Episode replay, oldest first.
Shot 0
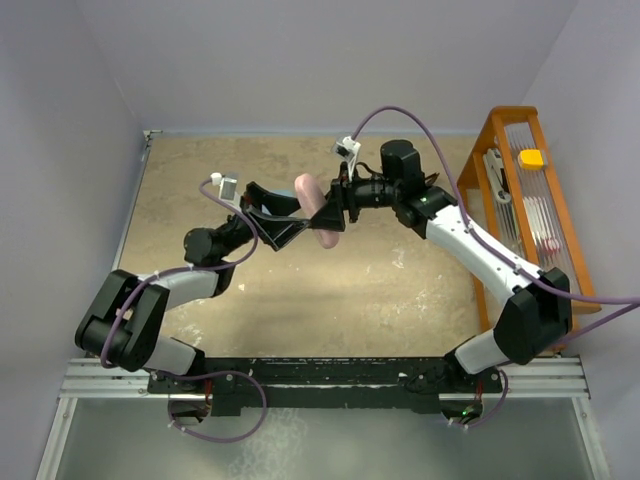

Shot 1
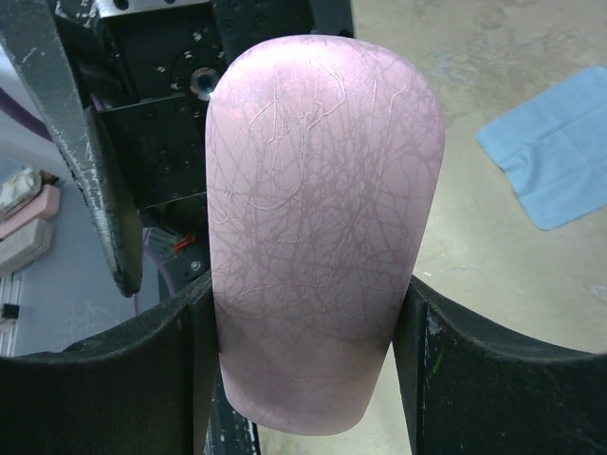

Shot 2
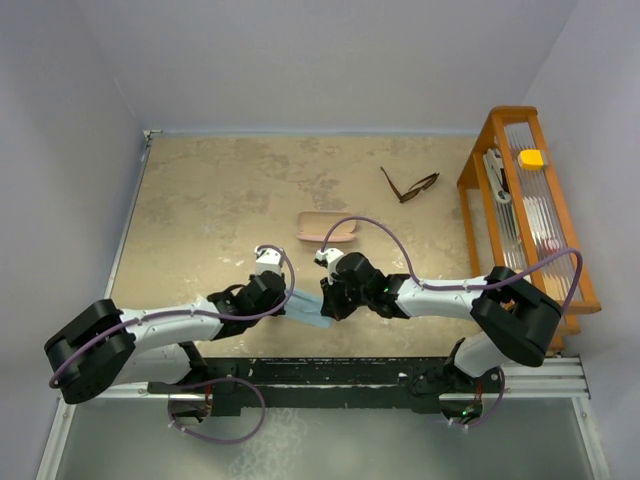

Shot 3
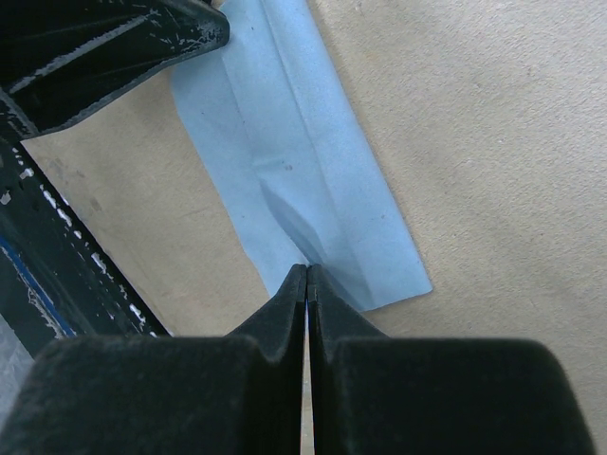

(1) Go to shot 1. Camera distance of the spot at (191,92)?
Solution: ~17.7 cm
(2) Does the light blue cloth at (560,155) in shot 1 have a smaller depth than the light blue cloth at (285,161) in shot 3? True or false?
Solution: False
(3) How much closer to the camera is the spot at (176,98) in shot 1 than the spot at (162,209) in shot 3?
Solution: 2.6 cm
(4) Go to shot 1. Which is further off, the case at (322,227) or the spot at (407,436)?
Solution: The spot at (407,436)
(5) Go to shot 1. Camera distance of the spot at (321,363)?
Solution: ~11.4 cm
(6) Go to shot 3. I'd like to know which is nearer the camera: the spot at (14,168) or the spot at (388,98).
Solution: The spot at (388,98)
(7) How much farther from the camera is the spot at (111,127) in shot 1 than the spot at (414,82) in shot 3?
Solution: 2.6 cm
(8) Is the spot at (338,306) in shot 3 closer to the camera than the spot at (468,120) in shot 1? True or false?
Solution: True
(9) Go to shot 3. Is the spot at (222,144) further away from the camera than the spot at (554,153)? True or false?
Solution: True
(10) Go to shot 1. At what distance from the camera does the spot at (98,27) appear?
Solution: ~15.5 cm
